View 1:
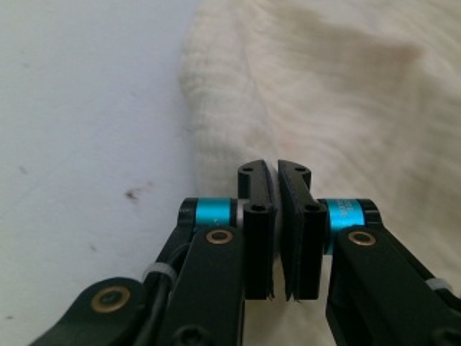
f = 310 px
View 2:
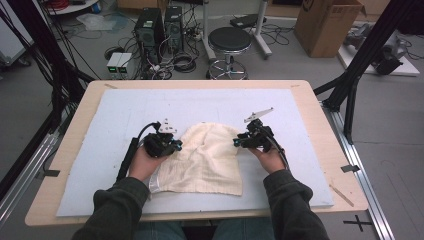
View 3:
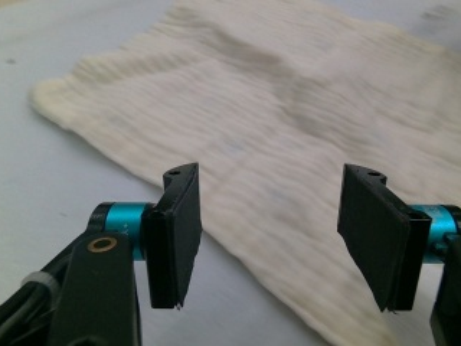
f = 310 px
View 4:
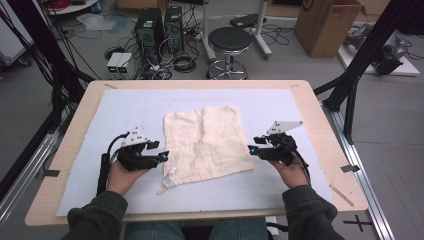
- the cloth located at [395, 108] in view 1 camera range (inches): 6.0
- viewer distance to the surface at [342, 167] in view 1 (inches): 5.3
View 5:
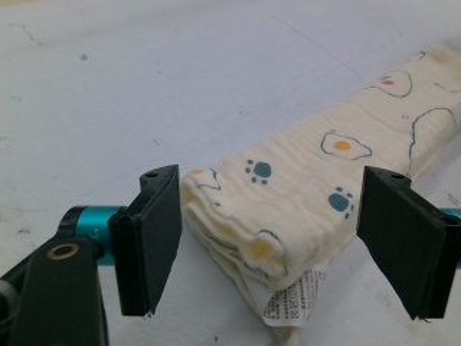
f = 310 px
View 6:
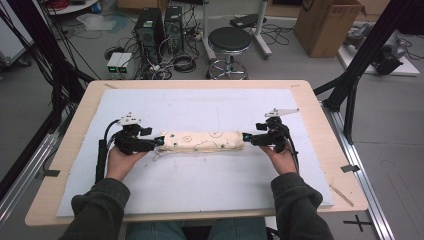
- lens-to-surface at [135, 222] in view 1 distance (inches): 5.5
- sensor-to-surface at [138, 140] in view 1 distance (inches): 6.2
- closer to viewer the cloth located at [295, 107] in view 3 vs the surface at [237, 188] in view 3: surface at [237, 188] in view 3
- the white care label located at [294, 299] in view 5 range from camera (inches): 5.6
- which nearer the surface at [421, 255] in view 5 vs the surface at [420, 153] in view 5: surface at [421, 255] in view 5
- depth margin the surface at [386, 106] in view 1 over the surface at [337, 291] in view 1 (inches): 3.2
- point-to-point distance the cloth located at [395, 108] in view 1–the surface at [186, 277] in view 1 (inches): 5.5
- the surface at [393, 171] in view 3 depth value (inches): 7.7
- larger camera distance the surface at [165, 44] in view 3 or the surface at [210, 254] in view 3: surface at [165, 44] in view 3
